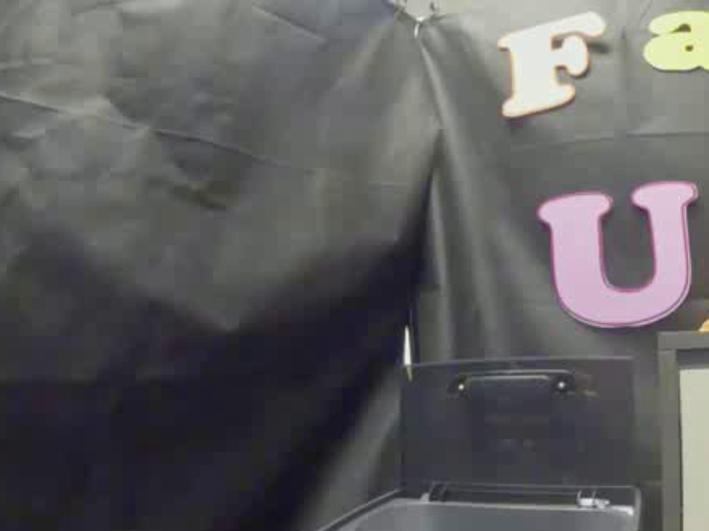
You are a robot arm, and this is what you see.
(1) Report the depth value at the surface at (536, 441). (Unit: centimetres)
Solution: 65.2 centimetres from the camera.
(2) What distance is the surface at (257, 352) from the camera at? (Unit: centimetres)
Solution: The surface at (257, 352) sits about 74.5 centimetres away.
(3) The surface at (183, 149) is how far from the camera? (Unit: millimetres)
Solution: Close to 699 millimetres.
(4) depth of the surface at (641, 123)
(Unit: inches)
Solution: Somewhere near 35.6 inches.
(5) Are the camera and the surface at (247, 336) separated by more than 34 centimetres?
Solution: Yes
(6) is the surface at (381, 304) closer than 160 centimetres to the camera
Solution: Yes
